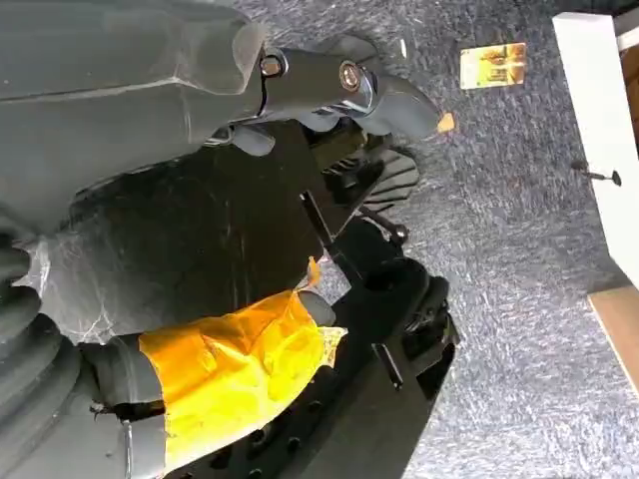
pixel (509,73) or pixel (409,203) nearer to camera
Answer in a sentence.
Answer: Pixel (509,73) is closer.
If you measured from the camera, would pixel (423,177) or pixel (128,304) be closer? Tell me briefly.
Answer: Going with pixel (128,304).
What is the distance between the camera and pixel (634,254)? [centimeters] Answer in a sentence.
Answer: Pixel (634,254) sits about 48.8 cm away.
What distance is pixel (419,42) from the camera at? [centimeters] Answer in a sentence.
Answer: The depth is 50.6 cm.
